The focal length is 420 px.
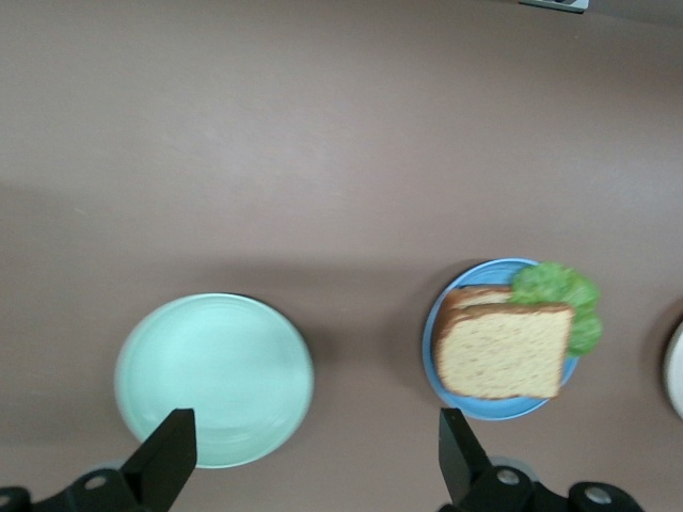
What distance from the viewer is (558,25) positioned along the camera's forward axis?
471 millimetres

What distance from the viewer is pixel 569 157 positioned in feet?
1.625

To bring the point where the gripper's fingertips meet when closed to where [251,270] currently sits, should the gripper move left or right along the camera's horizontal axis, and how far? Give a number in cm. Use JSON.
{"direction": "left", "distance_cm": 9.4}

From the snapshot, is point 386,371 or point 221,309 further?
point 386,371

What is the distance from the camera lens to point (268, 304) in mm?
467

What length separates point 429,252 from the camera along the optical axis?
1.597ft

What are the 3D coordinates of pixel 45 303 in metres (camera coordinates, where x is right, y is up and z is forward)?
(-0.316, -0.045, 0.432)

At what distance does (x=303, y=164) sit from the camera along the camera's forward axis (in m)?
0.451

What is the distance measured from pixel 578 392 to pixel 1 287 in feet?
2.272

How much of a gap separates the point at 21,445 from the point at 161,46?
452 mm

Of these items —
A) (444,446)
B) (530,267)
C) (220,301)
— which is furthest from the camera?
(530,267)

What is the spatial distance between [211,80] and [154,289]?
0.230 metres

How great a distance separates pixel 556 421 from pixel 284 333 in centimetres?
38.4

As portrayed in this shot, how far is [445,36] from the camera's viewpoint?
455mm

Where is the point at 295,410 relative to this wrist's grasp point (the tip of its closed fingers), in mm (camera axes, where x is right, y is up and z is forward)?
(-47, -109, 307)

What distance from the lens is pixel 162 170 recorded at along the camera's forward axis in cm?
43.1

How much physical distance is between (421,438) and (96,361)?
1.284ft

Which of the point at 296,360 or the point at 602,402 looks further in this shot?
the point at 602,402

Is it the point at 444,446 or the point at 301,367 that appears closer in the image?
the point at 444,446

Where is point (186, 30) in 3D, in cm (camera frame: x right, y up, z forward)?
(-16.1, 23.4, 41.6)

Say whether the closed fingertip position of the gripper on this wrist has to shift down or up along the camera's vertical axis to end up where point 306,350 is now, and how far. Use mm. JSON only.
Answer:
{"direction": "down", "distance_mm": 42}

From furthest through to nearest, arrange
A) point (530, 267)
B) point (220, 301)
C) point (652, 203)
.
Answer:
point (652, 203), point (530, 267), point (220, 301)

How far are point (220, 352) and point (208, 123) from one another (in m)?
0.248

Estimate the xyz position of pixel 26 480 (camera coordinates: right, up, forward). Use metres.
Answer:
(-0.352, -0.243, 0.454)

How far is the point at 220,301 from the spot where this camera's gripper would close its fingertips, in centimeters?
30.7

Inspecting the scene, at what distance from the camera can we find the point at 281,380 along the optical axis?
0.472 m

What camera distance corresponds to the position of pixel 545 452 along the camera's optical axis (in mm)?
549
